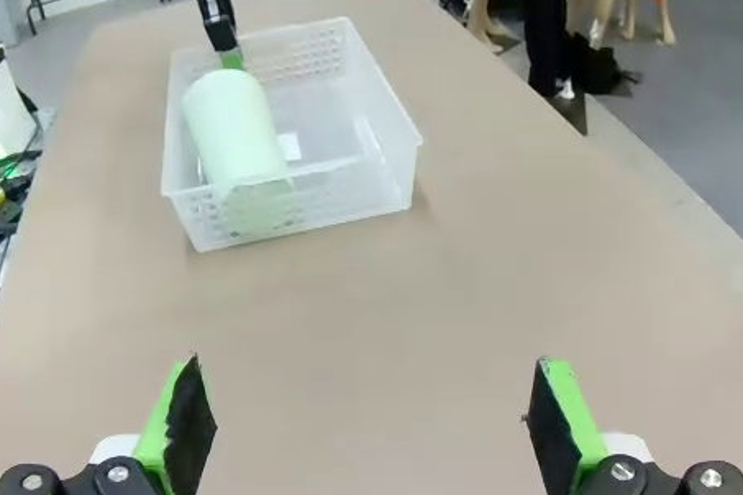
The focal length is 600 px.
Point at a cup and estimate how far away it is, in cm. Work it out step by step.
Pixel: (237, 153)
Edges: (202, 167), (278, 140)
Size in pixels = sqrt((278 - 202)**2 + (167 - 140)**2) = 81 px
True size ~ 7.1 cm
Depth = focal length * true size / size in pixels = 600 * 7.1 / 81 = 52.6 cm
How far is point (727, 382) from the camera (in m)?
0.346
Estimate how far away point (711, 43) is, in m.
2.717
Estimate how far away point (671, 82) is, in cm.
240.3
